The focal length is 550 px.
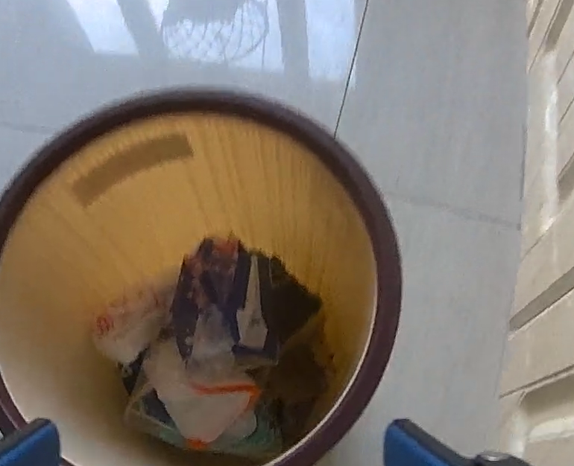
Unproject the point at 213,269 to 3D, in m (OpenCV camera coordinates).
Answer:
(-0.059, 0.029, 0.441)

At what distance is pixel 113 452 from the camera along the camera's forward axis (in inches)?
12.45

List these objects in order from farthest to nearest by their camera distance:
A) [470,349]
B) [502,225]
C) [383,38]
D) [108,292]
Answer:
[383,38] → [502,225] → [470,349] → [108,292]

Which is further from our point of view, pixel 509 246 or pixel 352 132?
pixel 352 132

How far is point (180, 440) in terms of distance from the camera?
40.1 cm

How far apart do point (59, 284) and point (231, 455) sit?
0.630 ft

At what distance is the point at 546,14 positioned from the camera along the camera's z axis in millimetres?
519

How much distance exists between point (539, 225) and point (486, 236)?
0.114m

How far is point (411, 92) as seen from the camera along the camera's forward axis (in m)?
0.650

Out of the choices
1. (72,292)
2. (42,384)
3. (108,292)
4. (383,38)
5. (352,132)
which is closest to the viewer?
(42,384)

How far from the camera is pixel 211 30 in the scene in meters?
0.713

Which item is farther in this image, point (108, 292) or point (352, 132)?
point (352, 132)

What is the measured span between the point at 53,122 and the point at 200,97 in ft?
1.343

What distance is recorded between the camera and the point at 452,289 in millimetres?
539

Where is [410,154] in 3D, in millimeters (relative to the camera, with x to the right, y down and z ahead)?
(139, -90, 612)

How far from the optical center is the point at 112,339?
41.9 cm

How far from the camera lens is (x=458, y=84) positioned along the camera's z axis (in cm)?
65.3

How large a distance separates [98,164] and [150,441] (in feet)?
0.725

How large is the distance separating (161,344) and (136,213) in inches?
4.24

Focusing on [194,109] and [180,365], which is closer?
[194,109]

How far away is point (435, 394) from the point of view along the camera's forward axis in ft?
1.614

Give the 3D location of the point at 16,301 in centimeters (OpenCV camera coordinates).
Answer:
(-16.9, 4.1, 31.7)

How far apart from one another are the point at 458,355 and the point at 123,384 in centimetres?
31.3
